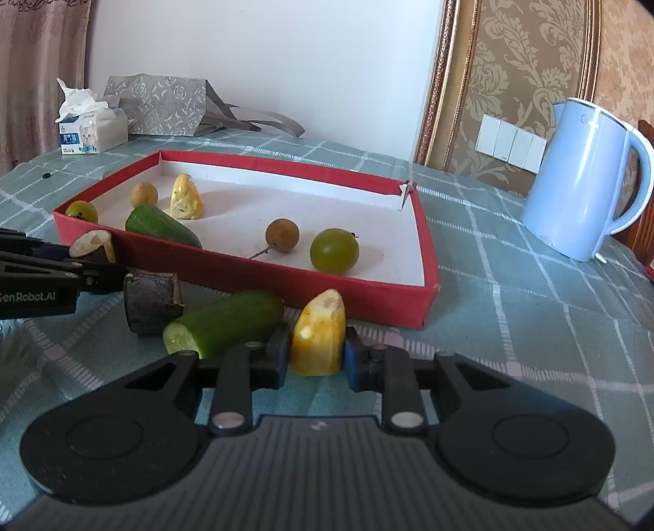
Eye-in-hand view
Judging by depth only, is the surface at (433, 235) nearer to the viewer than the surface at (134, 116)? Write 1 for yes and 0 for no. 1
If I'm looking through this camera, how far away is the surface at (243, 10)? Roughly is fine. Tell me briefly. Depth: 62 centimetres.
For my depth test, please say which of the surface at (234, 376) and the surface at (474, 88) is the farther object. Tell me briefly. Farther: the surface at (474, 88)
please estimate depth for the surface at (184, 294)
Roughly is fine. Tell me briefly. Maybe 19 centimetres.
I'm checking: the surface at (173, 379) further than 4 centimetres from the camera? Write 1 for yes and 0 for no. 1
